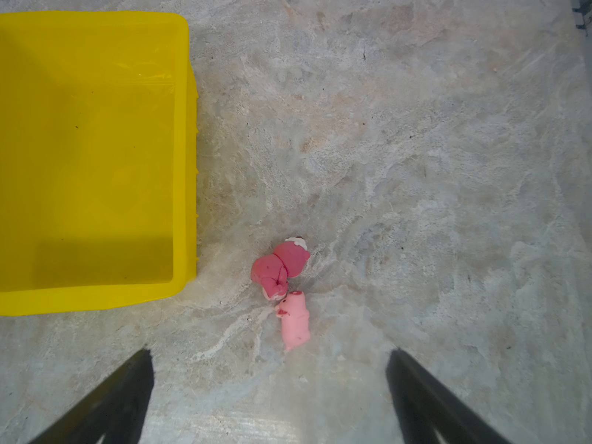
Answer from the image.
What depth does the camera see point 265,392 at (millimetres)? About 238 mm.
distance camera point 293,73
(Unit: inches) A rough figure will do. About 12 in.
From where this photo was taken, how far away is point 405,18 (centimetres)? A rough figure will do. About 35 cm.
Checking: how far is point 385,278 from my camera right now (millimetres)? About 277 mm.
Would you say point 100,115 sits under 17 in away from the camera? Yes.
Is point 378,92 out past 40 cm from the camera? No.
